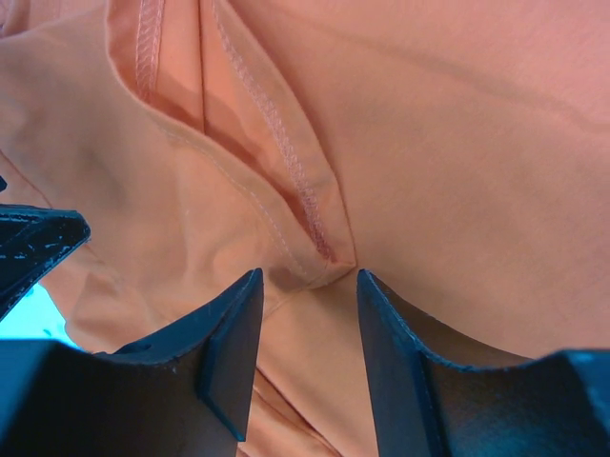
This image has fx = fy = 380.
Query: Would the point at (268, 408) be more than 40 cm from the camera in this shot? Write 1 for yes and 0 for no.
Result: 0
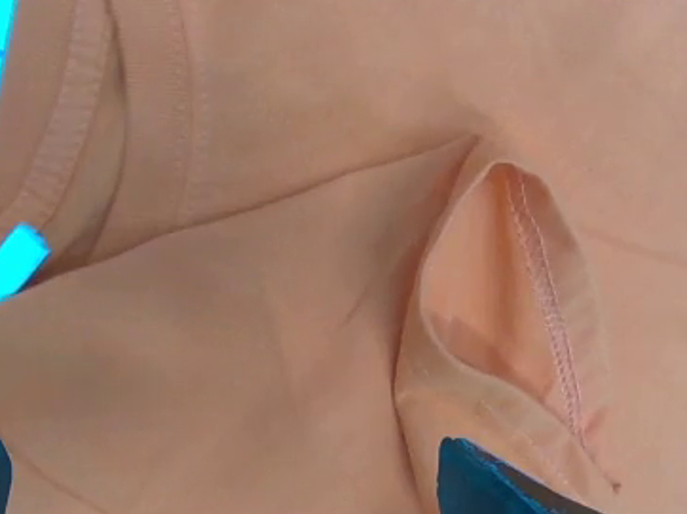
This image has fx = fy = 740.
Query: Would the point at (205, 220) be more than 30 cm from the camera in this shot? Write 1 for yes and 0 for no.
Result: 0
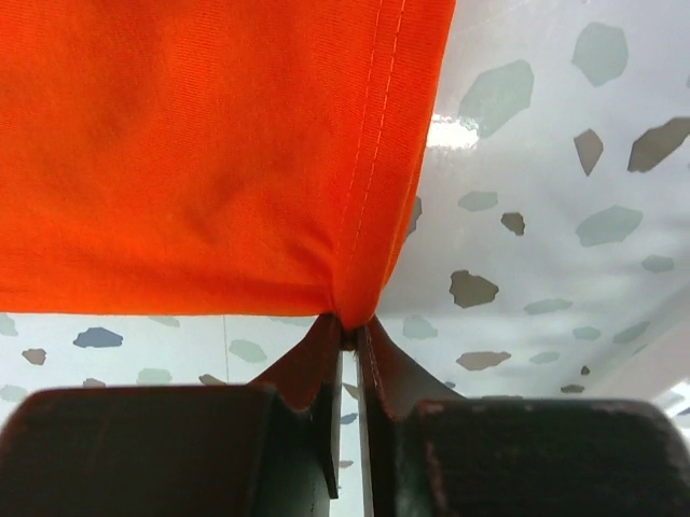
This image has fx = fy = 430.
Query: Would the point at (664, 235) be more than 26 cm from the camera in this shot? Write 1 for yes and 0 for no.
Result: 0
